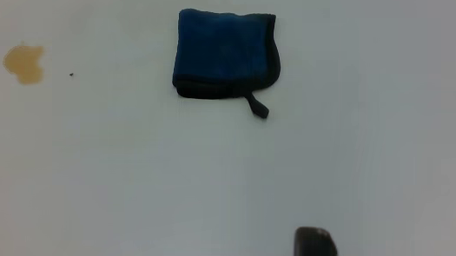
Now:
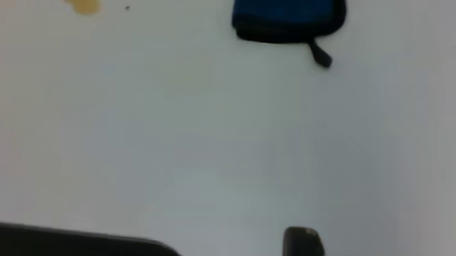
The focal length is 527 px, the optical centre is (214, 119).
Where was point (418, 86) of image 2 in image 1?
[350, 131]
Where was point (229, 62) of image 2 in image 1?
[172, 120]
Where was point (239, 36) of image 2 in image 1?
[180, 95]
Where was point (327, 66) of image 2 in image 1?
[265, 117]
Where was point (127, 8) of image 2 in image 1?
[71, 75]
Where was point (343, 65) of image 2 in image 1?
[279, 115]
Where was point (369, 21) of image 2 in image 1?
[301, 75]
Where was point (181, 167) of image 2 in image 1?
[127, 223]
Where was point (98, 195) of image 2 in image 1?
out of view
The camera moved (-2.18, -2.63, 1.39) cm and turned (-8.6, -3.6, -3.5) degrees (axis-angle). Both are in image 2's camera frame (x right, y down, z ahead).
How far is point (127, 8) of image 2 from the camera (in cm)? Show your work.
Same point in image 1: (71, 75)
Lens distortion: small
With the camera's turn undone = (71, 75) rotated by (8.6, 3.6, 3.5) degrees = (108, -13)
Parallax in y = -13 - 8 = -21 px
Pixels from centre = -13 - 119 = -132 px
Depth = (focal length · move down - pixels from centre · move ahead) / parallax = (527 · (-2.63) - (-132) · 1.39) / (-21) = (-1386.01 - (-183.48)) / (-21) = -1202.53 / (-21) = 57.3 cm
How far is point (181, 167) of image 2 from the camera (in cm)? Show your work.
Same point in image 1: (127, 223)
Lens distortion: small
With the camera's turn undone = (127, 223) rotated by (8.6, 3.6, 3.5) degrees = (158, 138)
Parallax in y = 138 - 167 = -29 px
Pixels from centre = 138 - 119 = 19 px
Depth = (focal length · move down - pixels from centre · move ahead) / parallax = (527 · (-2.63) - 19 · 1.39) / (-29) = (-1386.01 - 26.41) / (-29) = -1412.42 / (-29) = 48.7 cm
